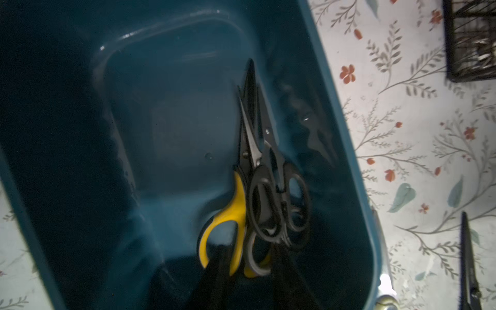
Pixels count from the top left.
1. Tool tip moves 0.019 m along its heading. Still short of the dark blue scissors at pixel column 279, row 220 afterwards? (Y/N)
Y
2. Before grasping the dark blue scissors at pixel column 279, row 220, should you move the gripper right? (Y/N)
Y
